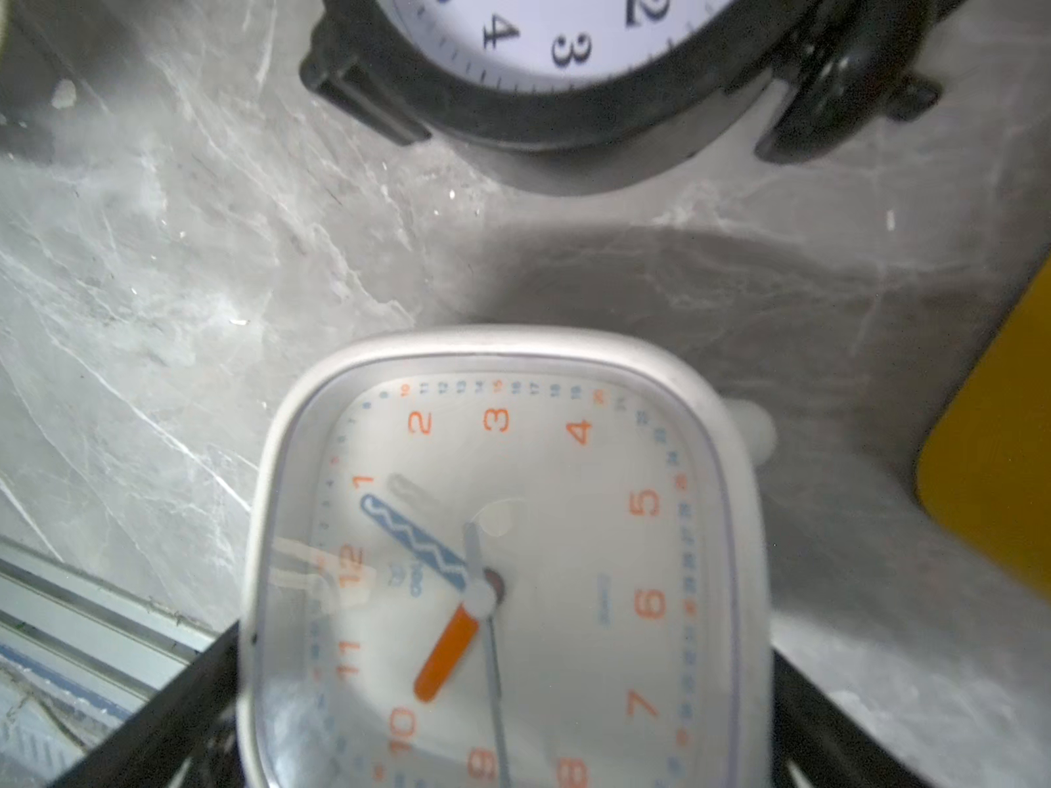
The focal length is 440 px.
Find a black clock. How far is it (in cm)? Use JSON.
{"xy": [575, 94], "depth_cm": 7.8}
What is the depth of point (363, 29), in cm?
8.6
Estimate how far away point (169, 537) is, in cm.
18.9
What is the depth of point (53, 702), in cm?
24.2
